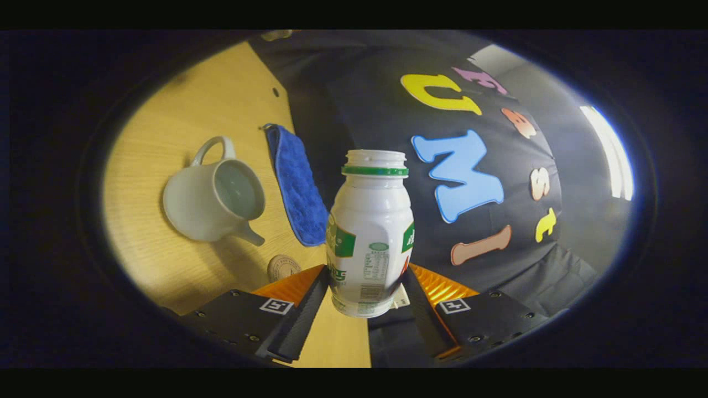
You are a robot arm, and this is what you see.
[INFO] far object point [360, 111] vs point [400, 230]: Point [360, 111].
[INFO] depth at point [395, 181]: 9.8 centimeters.
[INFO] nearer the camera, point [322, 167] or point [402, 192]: Point [402, 192].
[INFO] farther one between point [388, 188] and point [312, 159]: Point [312, 159].
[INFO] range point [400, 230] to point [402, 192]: 2.8 centimeters.
